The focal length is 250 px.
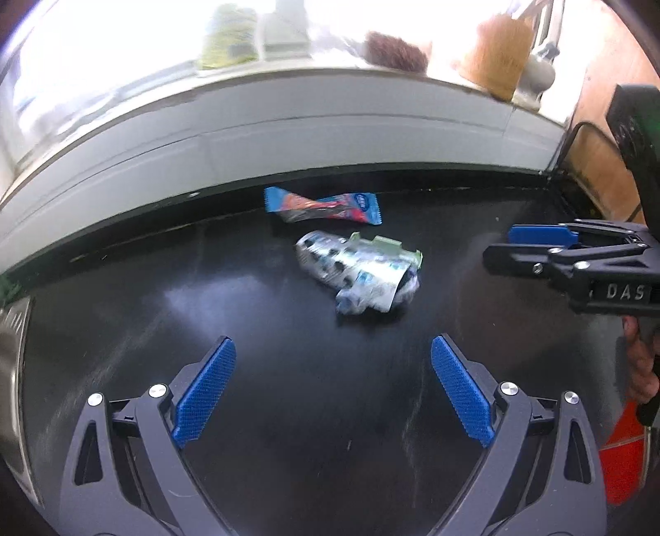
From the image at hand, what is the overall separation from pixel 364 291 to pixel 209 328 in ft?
0.502

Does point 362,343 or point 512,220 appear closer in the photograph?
point 362,343

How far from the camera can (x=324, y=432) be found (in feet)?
0.582

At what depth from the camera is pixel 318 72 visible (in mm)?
208

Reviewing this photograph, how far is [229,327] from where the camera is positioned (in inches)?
8.94

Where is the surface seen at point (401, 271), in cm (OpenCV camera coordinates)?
(6.1, 0.3, 21.3)

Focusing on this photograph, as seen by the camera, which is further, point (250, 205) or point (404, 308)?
point (250, 205)

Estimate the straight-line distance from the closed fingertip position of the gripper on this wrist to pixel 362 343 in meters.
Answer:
0.105

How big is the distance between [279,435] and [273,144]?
0.300m

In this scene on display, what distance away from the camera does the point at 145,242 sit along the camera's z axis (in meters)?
0.283

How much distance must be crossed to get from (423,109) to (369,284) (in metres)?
0.239

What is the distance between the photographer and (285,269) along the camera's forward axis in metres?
0.268

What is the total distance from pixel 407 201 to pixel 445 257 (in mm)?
104

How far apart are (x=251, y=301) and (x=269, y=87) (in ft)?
0.733

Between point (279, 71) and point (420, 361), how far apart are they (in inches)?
12.56

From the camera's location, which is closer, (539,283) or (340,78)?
(340,78)

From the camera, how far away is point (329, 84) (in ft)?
0.726

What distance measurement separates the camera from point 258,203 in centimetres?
31.3

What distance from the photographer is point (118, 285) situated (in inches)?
9.52

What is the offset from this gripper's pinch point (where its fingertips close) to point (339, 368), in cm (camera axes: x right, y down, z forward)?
(0.7, 5.4, 8.1)

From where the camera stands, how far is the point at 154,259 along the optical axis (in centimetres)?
26.8

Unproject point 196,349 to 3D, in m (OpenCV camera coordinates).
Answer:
(-0.129, 0.078, 0.211)

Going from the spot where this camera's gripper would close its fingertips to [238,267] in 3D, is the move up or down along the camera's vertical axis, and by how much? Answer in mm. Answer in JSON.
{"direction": "up", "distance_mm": 35}

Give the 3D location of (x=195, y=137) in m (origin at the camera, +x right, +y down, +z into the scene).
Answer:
(-0.152, -0.146, 0.227)

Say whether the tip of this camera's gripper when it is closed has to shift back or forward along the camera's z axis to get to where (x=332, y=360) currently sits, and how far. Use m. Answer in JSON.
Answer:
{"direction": "forward", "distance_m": 0.085}

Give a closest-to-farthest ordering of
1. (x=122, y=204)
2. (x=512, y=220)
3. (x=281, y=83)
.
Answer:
(x=281, y=83), (x=122, y=204), (x=512, y=220)

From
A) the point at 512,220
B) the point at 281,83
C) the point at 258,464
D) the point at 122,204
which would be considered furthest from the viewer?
the point at 512,220
